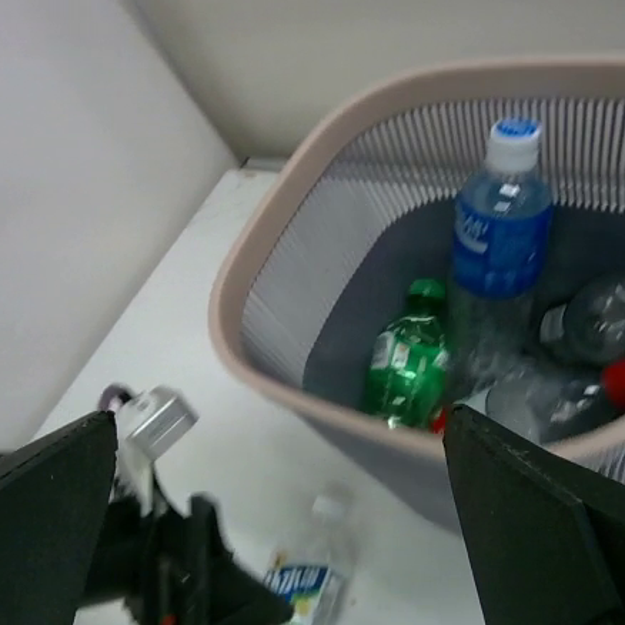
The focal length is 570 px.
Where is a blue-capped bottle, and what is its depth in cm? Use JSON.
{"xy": [504, 206], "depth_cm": 37.0}
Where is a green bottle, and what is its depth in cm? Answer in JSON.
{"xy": [405, 377], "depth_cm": 44.0}
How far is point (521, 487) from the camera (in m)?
0.10
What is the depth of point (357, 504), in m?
0.55
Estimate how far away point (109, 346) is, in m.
0.83
